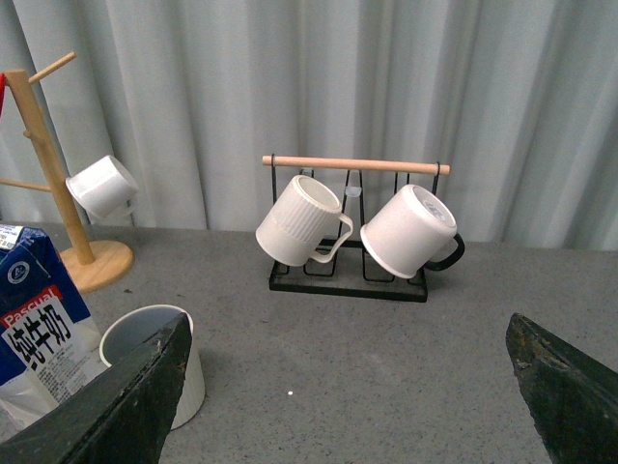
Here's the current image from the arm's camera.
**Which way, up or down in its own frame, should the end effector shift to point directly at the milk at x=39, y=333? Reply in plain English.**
Go down.

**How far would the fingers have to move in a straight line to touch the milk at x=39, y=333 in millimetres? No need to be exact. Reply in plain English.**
It's 288 mm.

